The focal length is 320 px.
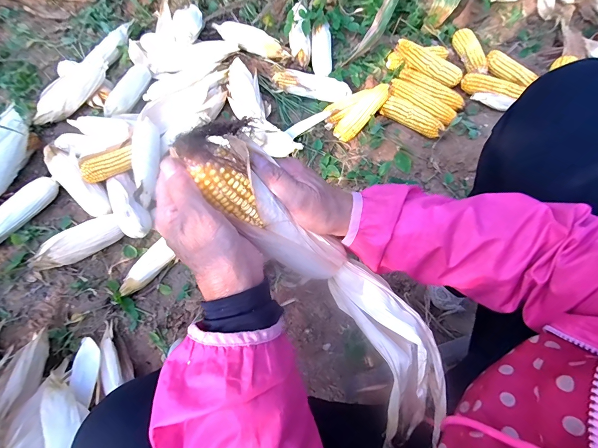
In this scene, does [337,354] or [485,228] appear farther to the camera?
[337,354]

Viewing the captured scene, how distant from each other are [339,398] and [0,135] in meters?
0.984

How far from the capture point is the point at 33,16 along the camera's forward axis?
39.21 inches

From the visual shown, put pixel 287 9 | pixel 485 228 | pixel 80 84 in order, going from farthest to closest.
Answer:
pixel 287 9
pixel 80 84
pixel 485 228

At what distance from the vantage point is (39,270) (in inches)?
28.41

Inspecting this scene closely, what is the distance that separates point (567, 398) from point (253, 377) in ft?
0.627

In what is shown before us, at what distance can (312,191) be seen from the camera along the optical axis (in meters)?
0.287

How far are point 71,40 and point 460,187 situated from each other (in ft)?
3.846

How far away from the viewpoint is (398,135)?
78.7 centimetres

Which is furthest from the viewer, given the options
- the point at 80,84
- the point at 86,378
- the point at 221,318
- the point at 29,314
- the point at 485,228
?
the point at 80,84

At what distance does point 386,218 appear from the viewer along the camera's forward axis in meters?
0.300

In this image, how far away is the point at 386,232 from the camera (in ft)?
0.982

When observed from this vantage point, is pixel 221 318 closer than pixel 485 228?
Yes

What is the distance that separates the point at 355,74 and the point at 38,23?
997mm

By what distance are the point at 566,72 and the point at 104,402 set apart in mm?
570

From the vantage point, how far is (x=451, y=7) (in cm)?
86.6

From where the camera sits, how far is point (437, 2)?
86.7 cm

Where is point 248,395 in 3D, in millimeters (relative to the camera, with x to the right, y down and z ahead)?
(-34, 118, 219)

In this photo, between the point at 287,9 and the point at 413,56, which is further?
the point at 287,9

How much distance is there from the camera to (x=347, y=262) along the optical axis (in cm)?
36.4

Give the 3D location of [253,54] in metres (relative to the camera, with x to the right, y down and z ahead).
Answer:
(-0.127, -0.473, 0.891)

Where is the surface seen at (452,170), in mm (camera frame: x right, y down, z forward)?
(368, -128, 763)

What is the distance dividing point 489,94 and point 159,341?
94.4 centimetres
